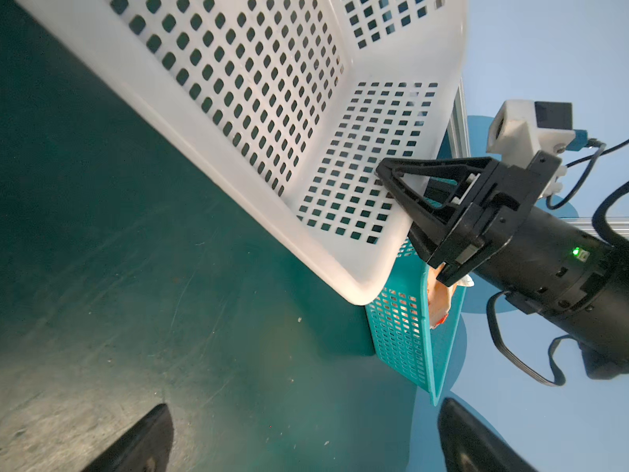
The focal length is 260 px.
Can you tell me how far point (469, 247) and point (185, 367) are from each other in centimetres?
19.8

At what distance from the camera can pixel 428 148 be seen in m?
0.234

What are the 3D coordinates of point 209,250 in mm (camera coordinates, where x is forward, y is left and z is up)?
(188, 76, -10)

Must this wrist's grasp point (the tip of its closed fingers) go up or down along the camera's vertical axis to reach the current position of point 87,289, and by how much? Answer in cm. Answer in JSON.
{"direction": "up", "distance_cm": 2.8}

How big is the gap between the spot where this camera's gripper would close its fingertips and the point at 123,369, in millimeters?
123

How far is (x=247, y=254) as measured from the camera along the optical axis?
0.710ft

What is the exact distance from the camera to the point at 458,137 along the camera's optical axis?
0.554 metres

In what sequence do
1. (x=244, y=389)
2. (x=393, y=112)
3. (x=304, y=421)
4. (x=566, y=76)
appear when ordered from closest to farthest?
1. (x=244, y=389)
2. (x=393, y=112)
3. (x=304, y=421)
4. (x=566, y=76)

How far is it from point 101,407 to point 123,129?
5.66 inches

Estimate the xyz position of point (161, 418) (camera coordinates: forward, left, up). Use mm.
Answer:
(80, 49, -54)

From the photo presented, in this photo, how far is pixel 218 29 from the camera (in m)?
0.176

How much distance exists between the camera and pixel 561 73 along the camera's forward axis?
1.475 ft

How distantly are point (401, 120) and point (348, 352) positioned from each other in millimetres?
287

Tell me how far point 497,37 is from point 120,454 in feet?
1.983

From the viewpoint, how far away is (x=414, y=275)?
299 mm

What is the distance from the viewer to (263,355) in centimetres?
23.9

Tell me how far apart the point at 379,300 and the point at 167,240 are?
10.97 inches

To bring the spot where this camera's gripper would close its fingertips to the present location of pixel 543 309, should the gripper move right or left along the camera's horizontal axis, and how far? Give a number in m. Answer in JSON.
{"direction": "right", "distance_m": 0.137}

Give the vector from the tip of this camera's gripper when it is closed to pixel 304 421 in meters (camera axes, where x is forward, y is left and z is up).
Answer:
(0.207, 0.009, -0.146)

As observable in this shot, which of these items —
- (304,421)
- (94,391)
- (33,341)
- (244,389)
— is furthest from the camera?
(304,421)

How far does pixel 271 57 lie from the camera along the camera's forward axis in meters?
0.218

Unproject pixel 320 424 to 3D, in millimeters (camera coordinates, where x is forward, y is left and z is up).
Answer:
(331, -8, -226)

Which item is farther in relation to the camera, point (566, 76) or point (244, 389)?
point (566, 76)

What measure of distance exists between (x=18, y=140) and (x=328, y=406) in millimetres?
372

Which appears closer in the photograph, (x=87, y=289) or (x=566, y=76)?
(x=87, y=289)

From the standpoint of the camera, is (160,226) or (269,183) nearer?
(160,226)

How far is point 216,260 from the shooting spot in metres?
0.193
